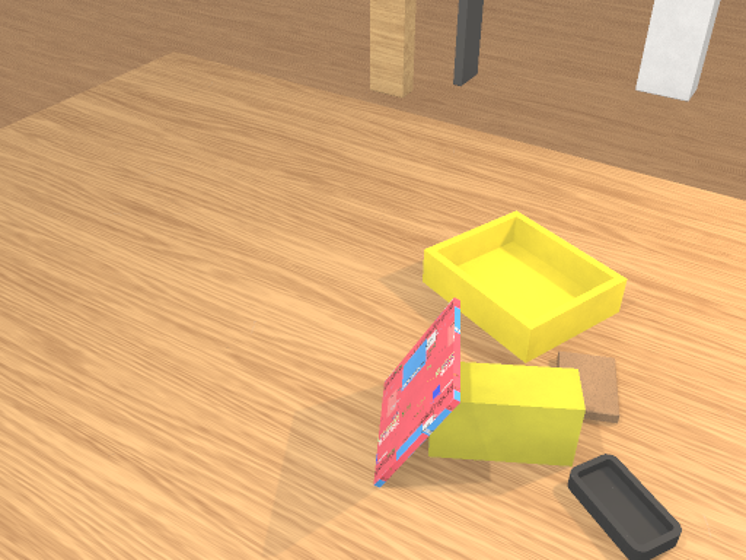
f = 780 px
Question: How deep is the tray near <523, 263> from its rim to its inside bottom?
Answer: ~30 mm.

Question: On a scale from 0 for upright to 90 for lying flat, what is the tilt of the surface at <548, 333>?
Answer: ~0 degrees.

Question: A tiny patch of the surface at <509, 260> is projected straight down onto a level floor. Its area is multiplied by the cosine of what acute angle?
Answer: ~0 degrees.

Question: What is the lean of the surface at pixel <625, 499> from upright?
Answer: ~89 degrees.

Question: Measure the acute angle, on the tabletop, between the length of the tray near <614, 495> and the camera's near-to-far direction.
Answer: ~26 degrees.

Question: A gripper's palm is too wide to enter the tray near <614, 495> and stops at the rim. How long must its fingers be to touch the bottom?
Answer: ~8 mm.

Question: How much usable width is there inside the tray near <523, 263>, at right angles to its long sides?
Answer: ~103 mm.

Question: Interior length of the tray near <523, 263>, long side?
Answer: ~125 mm.

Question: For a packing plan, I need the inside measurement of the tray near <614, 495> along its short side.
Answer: ~31 mm.

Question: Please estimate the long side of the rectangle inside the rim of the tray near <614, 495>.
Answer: ~66 mm.

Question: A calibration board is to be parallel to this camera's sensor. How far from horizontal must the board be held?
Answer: ~53 degrees.

